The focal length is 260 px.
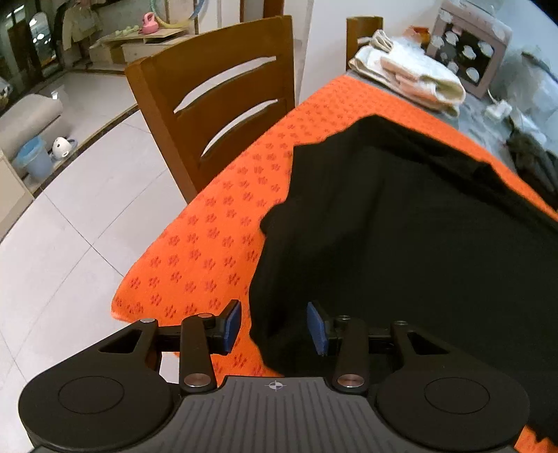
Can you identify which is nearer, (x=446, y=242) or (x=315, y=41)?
(x=446, y=242)

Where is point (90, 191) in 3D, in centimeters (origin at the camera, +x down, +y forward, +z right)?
(-31.0, 126.6, -111.3)

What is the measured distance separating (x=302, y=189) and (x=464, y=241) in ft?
0.728

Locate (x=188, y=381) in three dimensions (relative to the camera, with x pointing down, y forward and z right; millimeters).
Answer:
(37, 61, -24)

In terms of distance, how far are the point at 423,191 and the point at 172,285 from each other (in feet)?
1.066

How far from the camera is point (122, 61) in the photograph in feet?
7.700

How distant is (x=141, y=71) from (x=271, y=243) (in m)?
0.275

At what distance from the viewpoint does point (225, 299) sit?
0.224 metres

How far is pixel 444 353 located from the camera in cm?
7.0

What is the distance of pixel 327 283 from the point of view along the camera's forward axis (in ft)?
0.714

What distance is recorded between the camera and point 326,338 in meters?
0.097

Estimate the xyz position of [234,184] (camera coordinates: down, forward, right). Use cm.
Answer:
(-6.6, 29.1, -4.7)

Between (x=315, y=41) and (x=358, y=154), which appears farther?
(x=315, y=41)

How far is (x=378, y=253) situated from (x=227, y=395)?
0.230m

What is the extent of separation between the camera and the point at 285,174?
30.7 cm

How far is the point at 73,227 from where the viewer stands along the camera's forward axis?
1.132 meters

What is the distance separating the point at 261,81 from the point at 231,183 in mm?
372

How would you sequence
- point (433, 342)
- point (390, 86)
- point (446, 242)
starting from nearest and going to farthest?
1. point (433, 342)
2. point (446, 242)
3. point (390, 86)

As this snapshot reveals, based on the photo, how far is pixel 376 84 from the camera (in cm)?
49.9

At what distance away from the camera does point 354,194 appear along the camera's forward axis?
0.272 m

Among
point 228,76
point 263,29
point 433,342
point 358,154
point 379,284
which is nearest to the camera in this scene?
point 433,342

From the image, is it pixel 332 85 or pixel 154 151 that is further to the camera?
pixel 154 151

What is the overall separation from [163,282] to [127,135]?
71.44 inches
